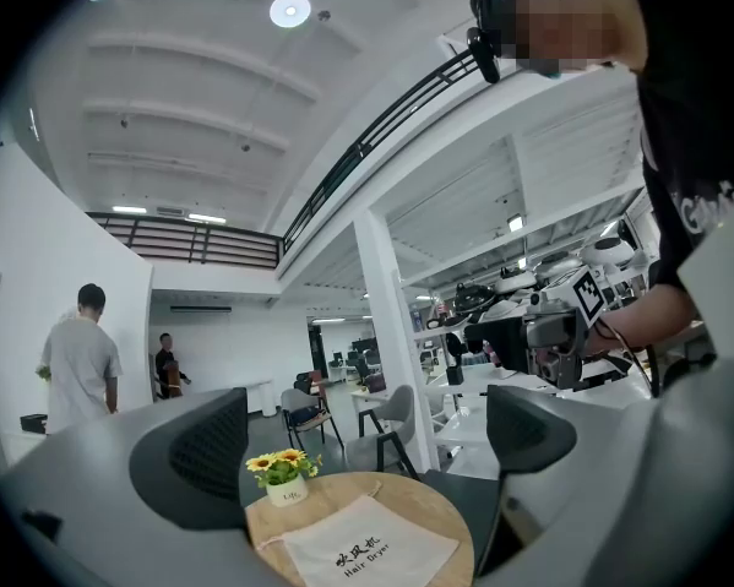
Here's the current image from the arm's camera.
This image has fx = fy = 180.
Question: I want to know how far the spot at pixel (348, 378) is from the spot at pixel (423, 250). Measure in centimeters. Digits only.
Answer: 568.2

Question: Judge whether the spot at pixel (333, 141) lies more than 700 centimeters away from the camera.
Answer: No

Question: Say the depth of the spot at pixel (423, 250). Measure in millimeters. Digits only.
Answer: 3267

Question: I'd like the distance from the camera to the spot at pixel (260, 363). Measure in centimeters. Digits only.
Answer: 368.9

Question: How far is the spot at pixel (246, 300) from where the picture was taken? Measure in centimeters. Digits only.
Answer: 393.2

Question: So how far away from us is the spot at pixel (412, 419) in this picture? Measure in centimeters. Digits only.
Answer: 98.1

